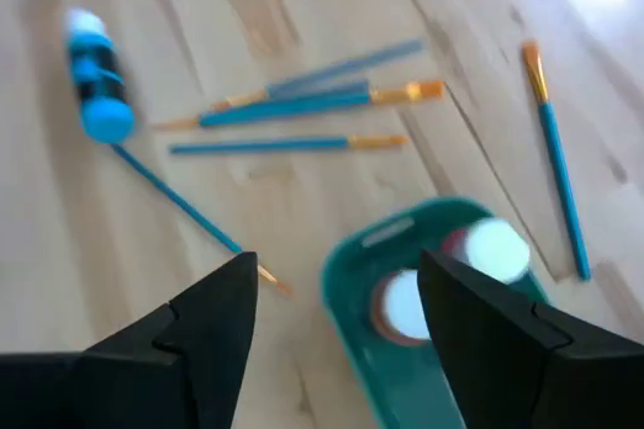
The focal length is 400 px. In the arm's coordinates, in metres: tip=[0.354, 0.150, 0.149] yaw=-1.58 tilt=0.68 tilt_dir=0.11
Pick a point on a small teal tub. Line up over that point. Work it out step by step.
Small teal tub: pixel (362, 271)
Where the gripper would land: (348, 307)
Gap right in the picture ~ 0.009 m
Gap up in the picture ~ 0.023 m
Picture right, in the arm's axes = (cos(yaw), sin(yaw)) = (cos(-1.58), sin(-1.58)) = (-0.009, -1.000)
Picture up, in the arm's axes = (-sin(yaw), cos(yaw)) = (1.000, -0.009)
Move = gap right * picture right + gap up * picture up = 0.009 * (-0.009, -1.000) + 0.023 * (1.000, -0.009) = (0.023, -0.009) m
Goal = tip + move = (0.354, 0.150) + (0.023, -0.009) = (0.377, 0.141) m
Length of the move = sqrt(0.023**2 + (-0.009)**2) = 0.025 m
Lined up to begin with (within 0.02 m)? 0.025 >= 0.02, so no
